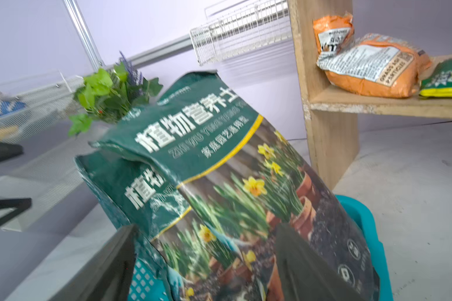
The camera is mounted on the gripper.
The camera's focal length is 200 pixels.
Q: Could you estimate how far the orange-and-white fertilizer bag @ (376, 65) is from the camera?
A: 27.2 centimetres, roughly.
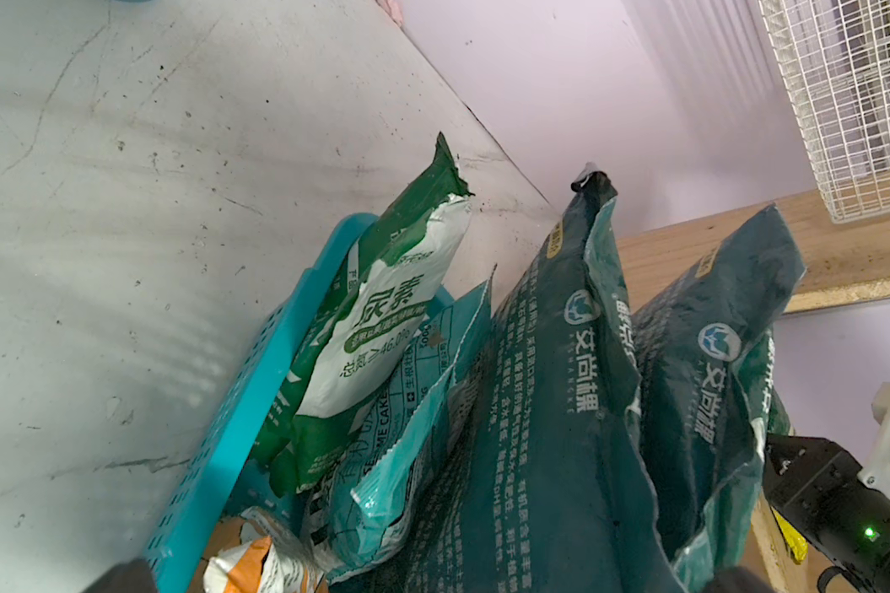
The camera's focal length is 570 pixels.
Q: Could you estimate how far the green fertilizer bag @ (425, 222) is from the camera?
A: 24.5 centimetres, roughly.
